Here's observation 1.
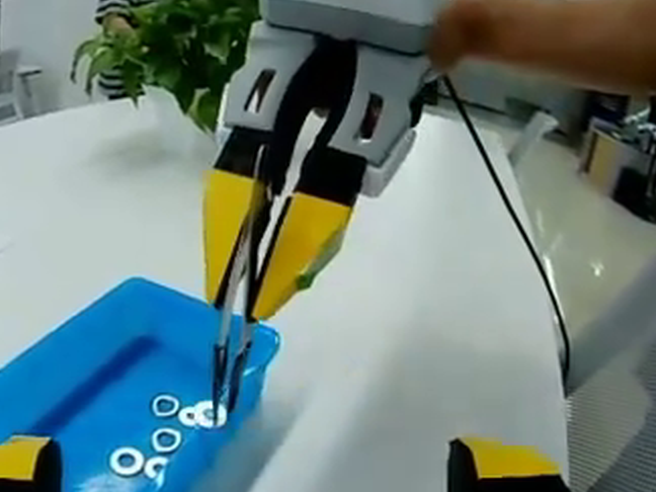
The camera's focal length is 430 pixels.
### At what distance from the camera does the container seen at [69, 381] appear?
9.1 inches

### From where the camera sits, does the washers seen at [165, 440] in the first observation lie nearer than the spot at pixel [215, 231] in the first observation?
Nope

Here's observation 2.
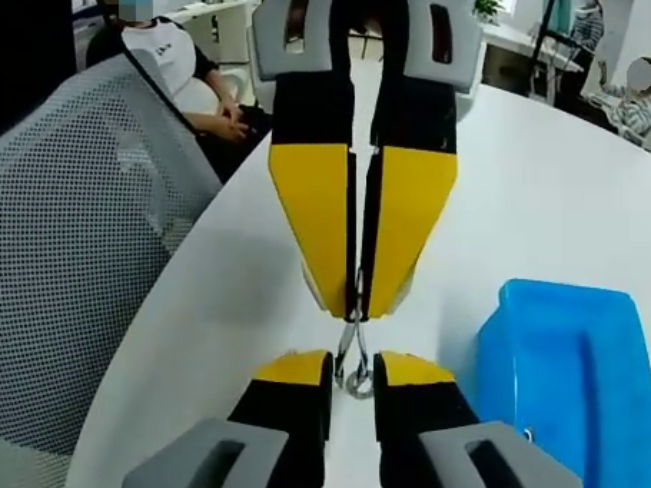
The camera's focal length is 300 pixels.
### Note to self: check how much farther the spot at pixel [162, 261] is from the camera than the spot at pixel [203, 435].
7.3 inches

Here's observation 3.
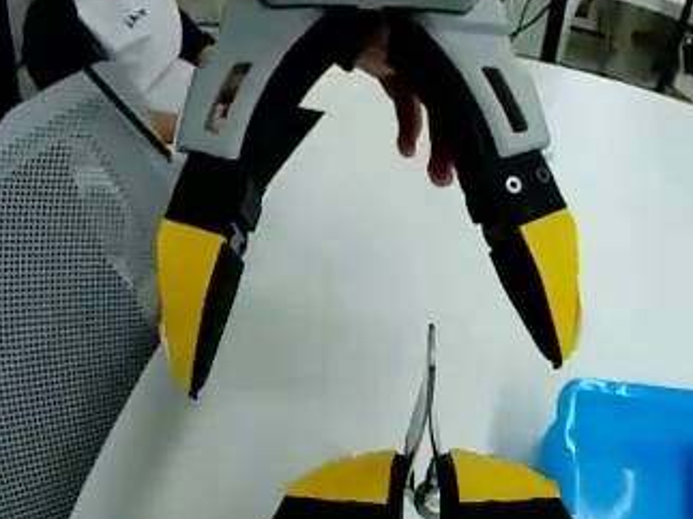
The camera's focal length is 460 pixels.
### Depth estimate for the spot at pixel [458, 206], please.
14.0 inches

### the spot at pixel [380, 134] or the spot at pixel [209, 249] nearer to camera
The spot at pixel [209, 249]

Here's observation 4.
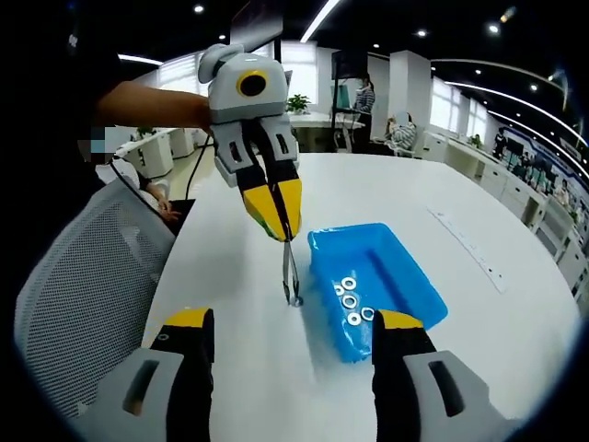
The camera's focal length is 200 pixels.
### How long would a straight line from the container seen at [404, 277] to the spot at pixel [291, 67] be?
174.3 inches

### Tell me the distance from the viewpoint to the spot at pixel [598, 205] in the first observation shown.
168.7 inches

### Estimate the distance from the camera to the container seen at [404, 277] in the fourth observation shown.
8.7 inches

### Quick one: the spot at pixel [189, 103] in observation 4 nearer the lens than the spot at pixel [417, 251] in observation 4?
Yep

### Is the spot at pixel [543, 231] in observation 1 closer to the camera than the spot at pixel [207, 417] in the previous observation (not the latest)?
Nope

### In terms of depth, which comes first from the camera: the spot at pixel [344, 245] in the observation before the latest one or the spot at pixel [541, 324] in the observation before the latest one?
The spot at pixel [541, 324] in the observation before the latest one

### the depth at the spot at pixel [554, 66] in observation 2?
50.2 inches

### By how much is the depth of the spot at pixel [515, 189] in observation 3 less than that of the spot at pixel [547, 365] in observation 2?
0.9 inches

